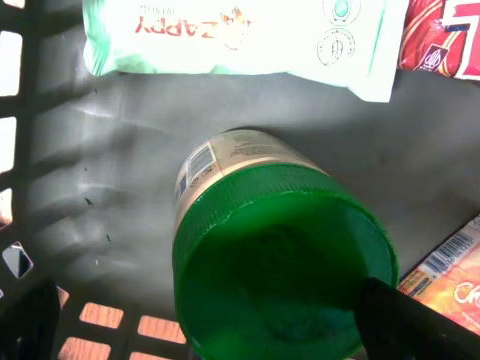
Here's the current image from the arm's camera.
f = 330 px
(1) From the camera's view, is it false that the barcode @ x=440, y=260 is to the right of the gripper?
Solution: No
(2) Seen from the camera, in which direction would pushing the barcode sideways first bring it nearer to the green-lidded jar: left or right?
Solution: Left
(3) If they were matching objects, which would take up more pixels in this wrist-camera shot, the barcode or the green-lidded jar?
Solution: The green-lidded jar
